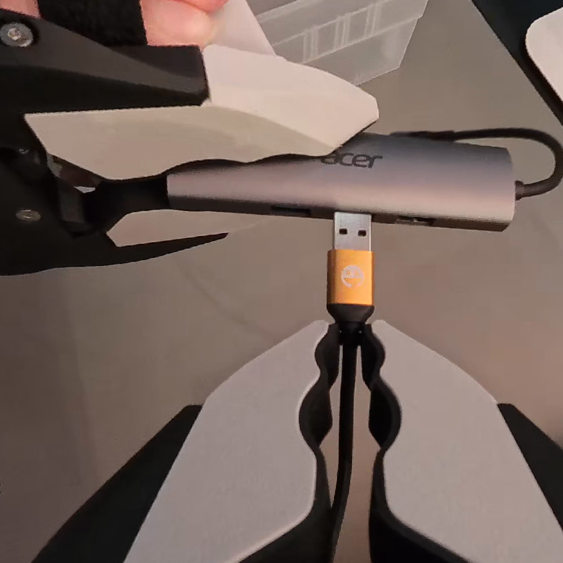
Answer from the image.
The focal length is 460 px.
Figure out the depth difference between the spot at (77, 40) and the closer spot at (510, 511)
5.1 centimeters behind.
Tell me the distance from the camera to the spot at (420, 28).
Roughly 40.9 centimeters from the viewpoint.
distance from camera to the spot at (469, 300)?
It's about 32.5 centimeters away.
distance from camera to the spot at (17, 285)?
About 34.4 centimeters.
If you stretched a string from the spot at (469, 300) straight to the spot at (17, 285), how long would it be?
It comes to 31.0 centimeters.
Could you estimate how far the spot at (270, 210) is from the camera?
It's 15.3 centimeters away.
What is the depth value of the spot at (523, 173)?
Maybe 35.9 centimeters.
